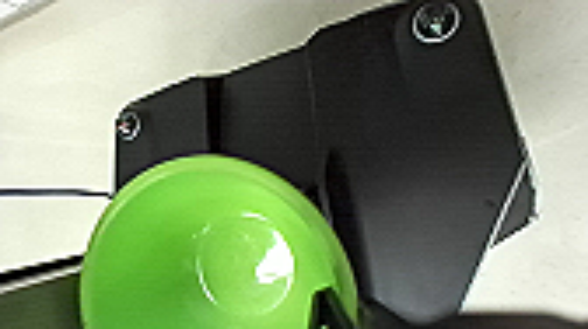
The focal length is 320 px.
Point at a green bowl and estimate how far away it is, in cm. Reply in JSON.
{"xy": [215, 253], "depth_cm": 17.6}
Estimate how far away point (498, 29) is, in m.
0.61
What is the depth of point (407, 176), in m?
0.39
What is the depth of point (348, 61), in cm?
43.7
